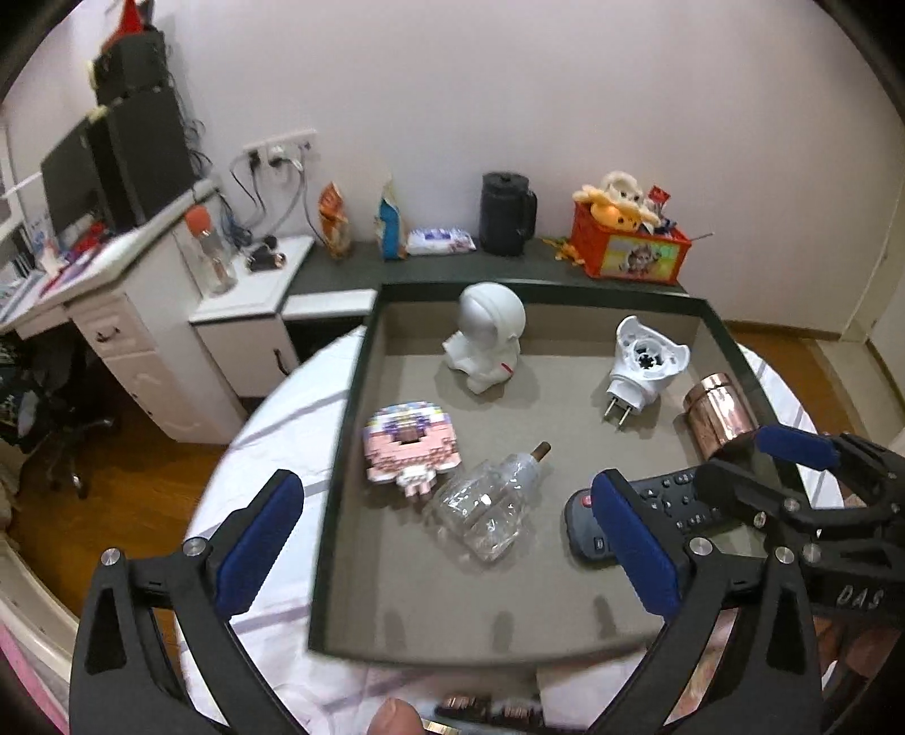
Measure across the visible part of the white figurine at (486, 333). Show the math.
True size ≈ 7.3 cm
Opposite edges: (467, 387), (504, 286)
Apparent size = √((504 - 467)² + (387 - 286)²) = 108 px
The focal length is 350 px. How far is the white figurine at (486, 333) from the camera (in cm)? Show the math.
Depth = focal length × true size / apparent size = 350 × 7.3 / 108 = 23.7 cm
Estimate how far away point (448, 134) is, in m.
0.820
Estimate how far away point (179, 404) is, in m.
0.833
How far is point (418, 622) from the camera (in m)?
0.148
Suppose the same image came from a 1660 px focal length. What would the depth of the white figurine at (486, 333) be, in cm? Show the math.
Depth = focal length × true size / apparent size = 1660 × 7.3 / 108 = 112.2 cm
